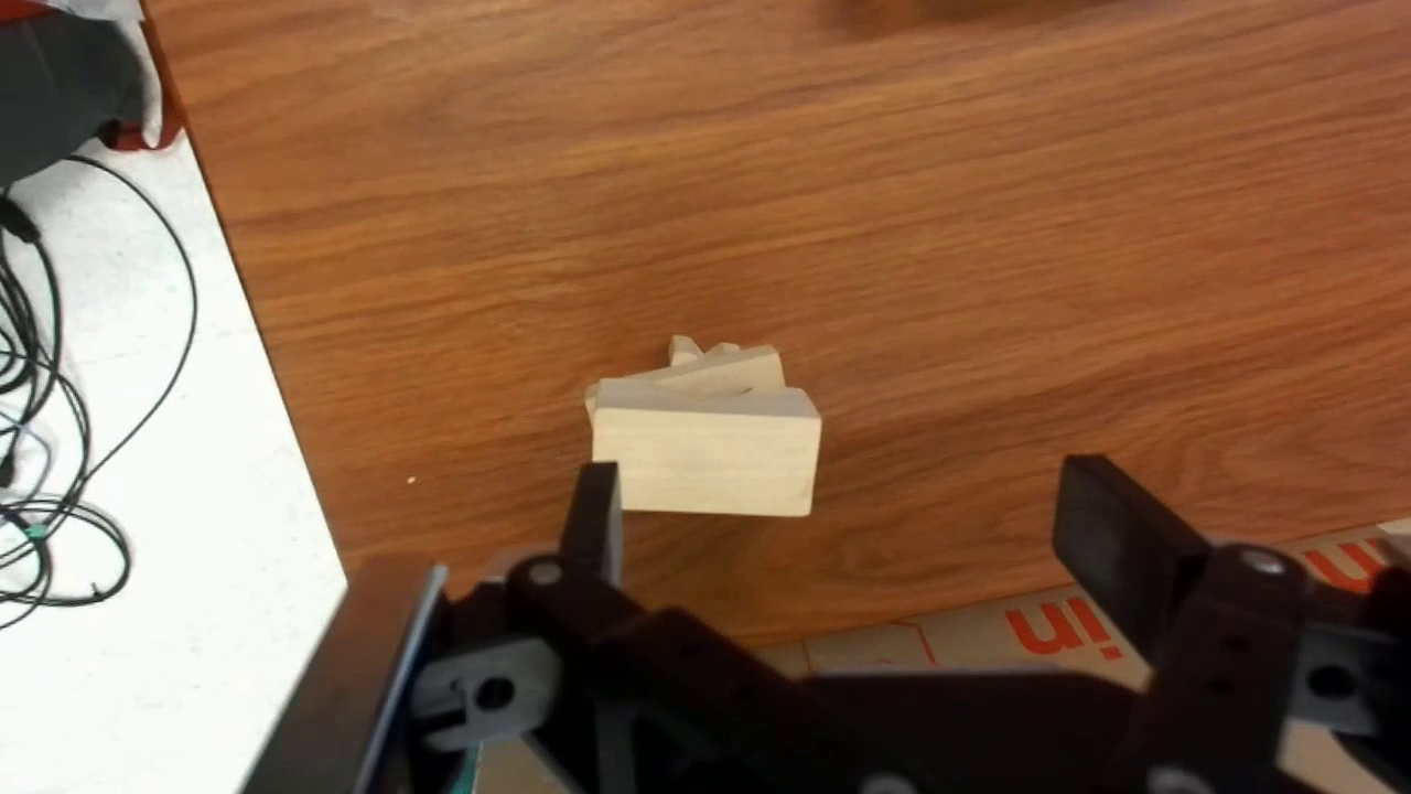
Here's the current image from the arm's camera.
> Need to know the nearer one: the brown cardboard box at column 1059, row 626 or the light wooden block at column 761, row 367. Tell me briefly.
The light wooden block is nearer the lens.
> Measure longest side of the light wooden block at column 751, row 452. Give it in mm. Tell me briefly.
About 59 mm, I think.
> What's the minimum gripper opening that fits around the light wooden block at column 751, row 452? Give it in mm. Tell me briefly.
It's about 31 mm across.
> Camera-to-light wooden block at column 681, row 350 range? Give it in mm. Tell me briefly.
About 260 mm from the camera.
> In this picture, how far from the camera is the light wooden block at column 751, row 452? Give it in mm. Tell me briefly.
About 213 mm.
